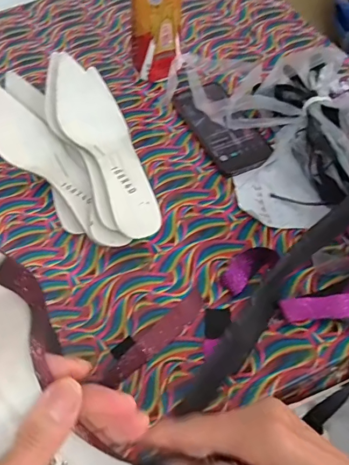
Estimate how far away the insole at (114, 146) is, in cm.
50.9
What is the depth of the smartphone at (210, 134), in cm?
56.7
